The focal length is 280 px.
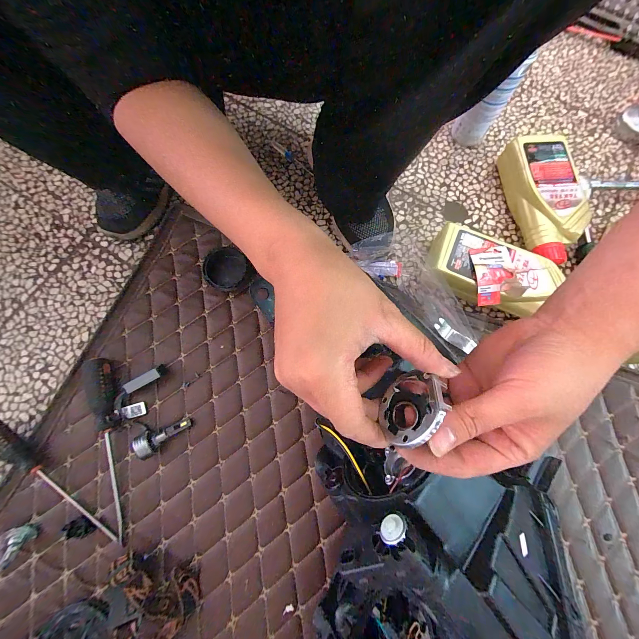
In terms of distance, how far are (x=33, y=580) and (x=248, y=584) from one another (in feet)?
0.91

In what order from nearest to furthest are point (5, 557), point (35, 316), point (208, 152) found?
point (208, 152)
point (5, 557)
point (35, 316)

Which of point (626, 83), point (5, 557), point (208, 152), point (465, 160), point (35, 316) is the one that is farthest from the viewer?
point (626, 83)

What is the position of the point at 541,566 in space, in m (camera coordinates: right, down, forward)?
(0.200, 0.221, 0.252)

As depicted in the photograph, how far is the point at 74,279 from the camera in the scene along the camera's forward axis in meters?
0.48

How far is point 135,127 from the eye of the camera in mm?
254

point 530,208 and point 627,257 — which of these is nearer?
point 627,257

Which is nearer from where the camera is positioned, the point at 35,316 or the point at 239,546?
the point at 239,546

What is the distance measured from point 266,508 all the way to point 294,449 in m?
0.08

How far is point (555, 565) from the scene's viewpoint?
25.8 centimetres

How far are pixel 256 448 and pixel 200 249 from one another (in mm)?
335

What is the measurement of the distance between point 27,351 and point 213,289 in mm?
311

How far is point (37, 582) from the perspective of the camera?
0.36 metres

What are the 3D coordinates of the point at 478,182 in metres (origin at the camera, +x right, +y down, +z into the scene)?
(0.311, -0.268, 0.546)

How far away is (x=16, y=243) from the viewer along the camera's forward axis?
503 millimetres

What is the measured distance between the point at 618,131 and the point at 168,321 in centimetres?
95.8

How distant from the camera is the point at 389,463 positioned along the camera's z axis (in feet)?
1.01

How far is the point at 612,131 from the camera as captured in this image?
579 mm

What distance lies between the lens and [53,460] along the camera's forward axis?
390 mm

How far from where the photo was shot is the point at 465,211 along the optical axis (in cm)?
53.0

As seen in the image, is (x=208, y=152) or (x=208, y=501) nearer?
(x=208, y=152)

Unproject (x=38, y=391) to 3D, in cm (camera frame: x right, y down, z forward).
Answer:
(-43.2, 11.1, 43.3)

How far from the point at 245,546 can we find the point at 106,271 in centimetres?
48.4
